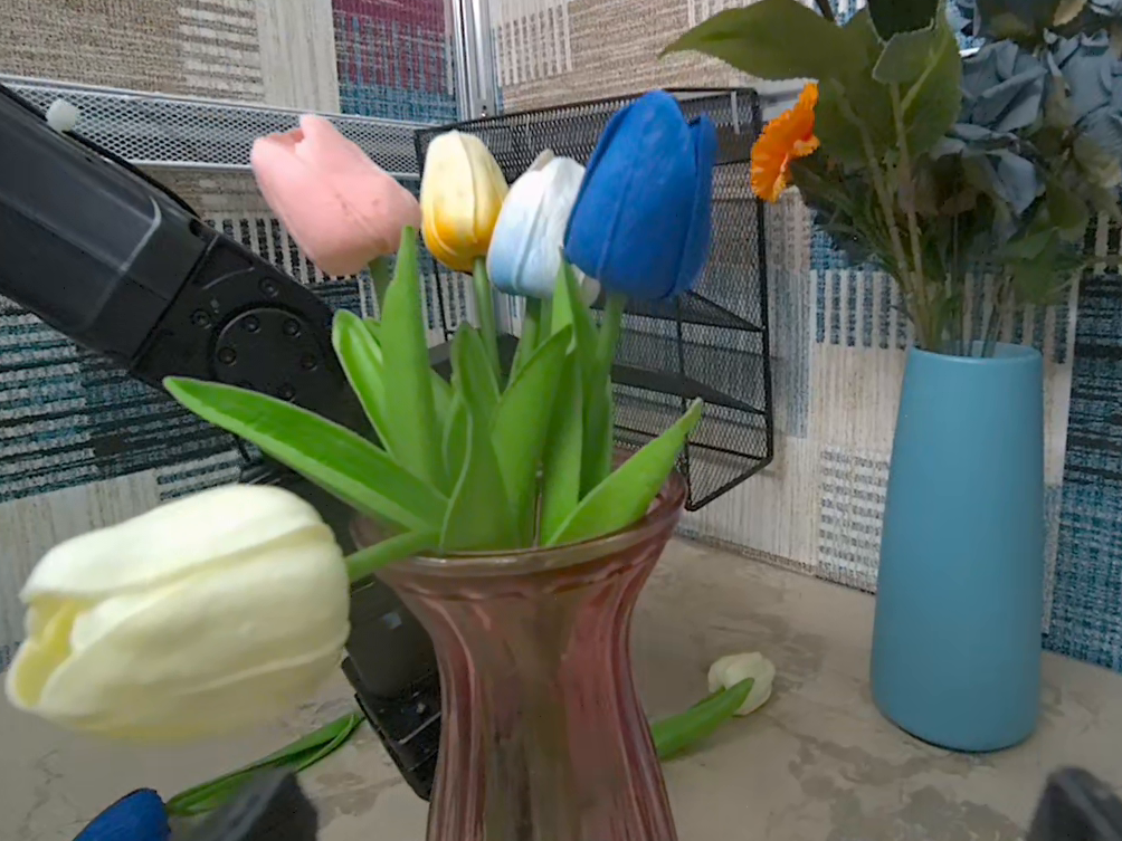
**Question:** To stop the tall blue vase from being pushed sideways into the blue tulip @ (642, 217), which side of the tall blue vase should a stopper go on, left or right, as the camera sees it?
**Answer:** Left

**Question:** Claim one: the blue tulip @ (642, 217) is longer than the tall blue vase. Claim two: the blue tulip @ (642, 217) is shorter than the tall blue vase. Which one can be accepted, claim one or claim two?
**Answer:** Claim two

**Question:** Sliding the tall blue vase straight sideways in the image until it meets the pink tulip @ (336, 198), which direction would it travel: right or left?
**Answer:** Left

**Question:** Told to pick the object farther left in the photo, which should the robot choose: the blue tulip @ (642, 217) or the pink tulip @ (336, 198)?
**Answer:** The pink tulip

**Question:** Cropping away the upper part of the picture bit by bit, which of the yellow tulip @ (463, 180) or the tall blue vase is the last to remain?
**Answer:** The tall blue vase

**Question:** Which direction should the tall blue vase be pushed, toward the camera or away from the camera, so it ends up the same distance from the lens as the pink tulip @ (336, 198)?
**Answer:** Toward the camera

